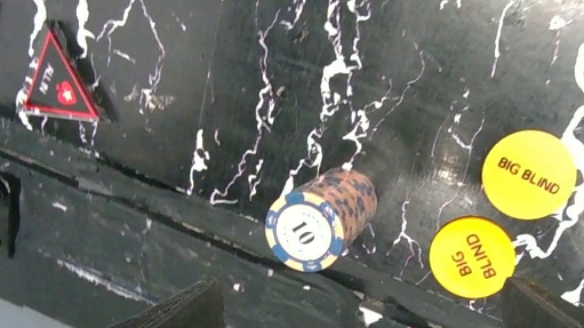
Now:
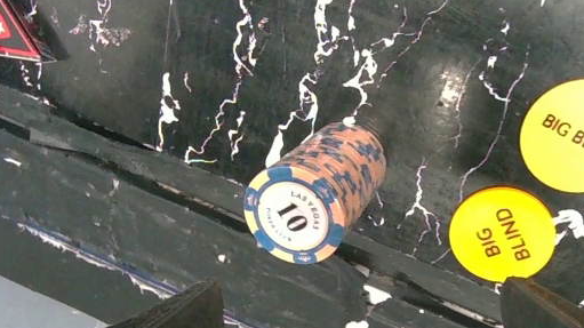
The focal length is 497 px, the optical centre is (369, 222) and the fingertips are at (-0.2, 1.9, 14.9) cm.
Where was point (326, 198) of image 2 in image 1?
[330, 216]
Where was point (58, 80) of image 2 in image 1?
[110, 137]
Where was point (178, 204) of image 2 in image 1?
[201, 239]
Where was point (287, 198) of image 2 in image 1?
[300, 217]
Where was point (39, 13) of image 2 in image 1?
[100, 84]
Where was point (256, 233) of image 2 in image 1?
[274, 248]
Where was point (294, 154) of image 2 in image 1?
[305, 186]
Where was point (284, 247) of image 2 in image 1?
[295, 258]
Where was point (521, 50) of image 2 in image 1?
[479, 110]
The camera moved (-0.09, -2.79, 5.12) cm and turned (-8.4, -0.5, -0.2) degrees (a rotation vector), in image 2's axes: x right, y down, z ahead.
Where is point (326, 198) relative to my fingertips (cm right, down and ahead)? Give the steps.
Match in image 1: (330, 216)
Lens distortion: small
With the camera's turn undone = (330, 216) rotated by (8.4, 0.5, 0.2) degrees = (334, 142)
Shift in y = 142 - 198 = -56 px
Pixels from centre = 142 - 222 = -80 px
Depth = (focal length · move down - pixels from centre · move ahead) / shift = (497 · (-2.79) - (-80) · 5.12) / (-56) = (-1386.63 - (-409.6)) / (-56) = -977.03 / (-56) = 17.4 cm
Right of the camera = (x - centre x) · depth / focal length = (326 - 369) · 17.4 / 497 = -1.5 cm
Down from the camera = (y - centre y) · depth / focal length = (198 - 222) · 17.4 / 497 = -0.8 cm
Offset = (right, down, depth) - fingertips = (-1.5, -0.8, 17.4) - (-0.2, 1.9, 14.9) = (-1.3, -2.7, 2.5) cm
Between the fingers? no
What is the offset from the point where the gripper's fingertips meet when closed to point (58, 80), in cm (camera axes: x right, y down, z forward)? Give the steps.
Match in image 1: (110, 137)
Lens distortion: small
With the camera's turn undone = (110, 137) rotated by (8.4, 0.5, 0.2) degrees = (106, 59)
Shift in x = 106 - 58 = 48 px
Pixels from centre = 106 - 369 = -263 px
Depth = (focal length · move right - pixels from centre · move ahead) / shift = (497 · (-0.09) - (-263) · 5.12) / 48 = (-44.73 - (-1346.56)) / 48 = 1301.83 / 48 = 27.1 cm
Right of the camera ≈ -17.2 cm
Down from the camera ≈ -7.8 cm
Offset = (right, down, depth) - fingertips = (-17.2, -7.8, 27.1) - (-0.2, 1.9, 14.9) = (-17.0, -9.7, 12.2) cm
Between the fingers? no
